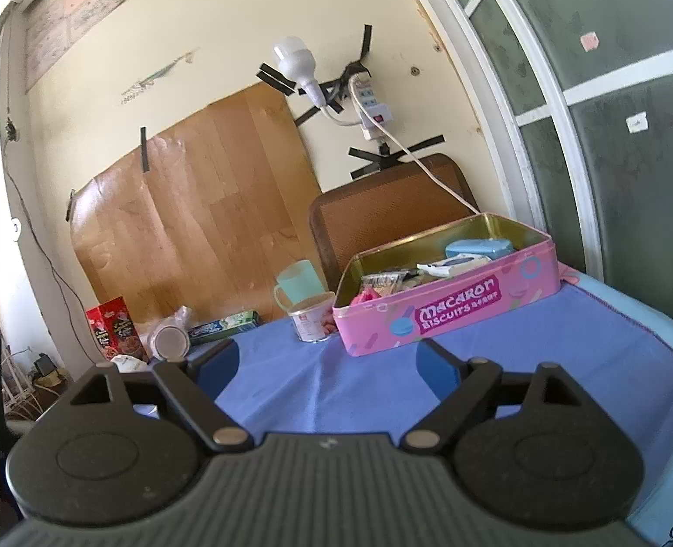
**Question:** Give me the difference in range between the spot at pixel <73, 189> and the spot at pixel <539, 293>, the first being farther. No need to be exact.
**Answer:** 389 mm.

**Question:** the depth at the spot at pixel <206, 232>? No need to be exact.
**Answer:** 744 mm.

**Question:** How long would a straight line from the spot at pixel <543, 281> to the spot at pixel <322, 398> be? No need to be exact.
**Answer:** 297 mm.

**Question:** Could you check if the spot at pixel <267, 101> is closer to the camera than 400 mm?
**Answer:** No.

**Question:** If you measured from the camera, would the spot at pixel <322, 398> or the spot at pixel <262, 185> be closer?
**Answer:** The spot at pixel <322, 398>.

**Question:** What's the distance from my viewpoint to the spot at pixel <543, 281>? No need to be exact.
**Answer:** 341 mm.

